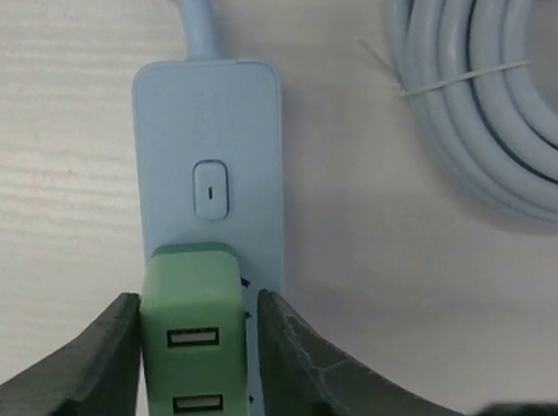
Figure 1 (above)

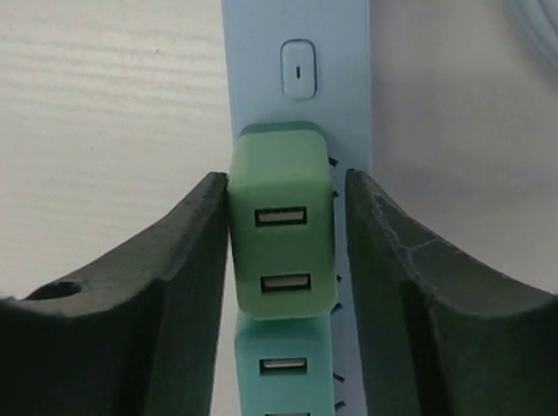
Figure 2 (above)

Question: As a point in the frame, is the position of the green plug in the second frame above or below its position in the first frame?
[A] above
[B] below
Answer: A

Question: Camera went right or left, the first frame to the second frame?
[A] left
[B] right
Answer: A

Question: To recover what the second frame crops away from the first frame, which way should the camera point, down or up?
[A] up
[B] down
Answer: A

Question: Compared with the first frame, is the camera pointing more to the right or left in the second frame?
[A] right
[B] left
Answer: B

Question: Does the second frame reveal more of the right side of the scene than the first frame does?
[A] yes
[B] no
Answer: B

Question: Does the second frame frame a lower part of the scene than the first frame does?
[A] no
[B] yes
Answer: B

